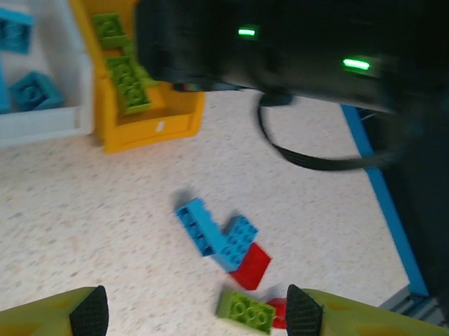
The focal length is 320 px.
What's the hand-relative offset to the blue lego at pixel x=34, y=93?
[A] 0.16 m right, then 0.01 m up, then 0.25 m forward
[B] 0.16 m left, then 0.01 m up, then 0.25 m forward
[B]
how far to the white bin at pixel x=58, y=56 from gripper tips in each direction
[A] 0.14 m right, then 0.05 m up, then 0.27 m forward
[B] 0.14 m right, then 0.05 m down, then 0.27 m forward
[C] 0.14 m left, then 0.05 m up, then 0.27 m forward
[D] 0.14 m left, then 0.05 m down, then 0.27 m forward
[C]
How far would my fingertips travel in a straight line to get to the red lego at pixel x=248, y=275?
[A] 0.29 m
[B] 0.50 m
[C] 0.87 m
[A]
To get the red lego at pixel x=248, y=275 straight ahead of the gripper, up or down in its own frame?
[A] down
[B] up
[A]
